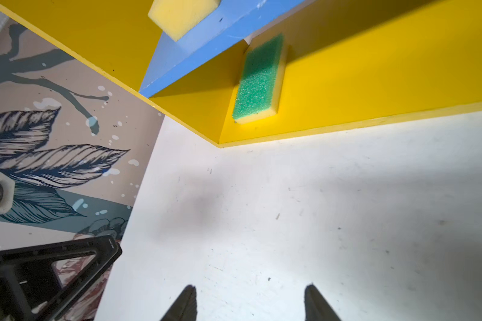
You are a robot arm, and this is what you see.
To place the yellow sponge at pixel x=175, y=15 at the green sponge at pixel x=262, y=78, the robot would have to move it horizontally to the right in the image.
toward the green sponge at pixel x=262, y=78, the camera-relative depth direction for the yellow sponge at pixel x=175, y=15: farther
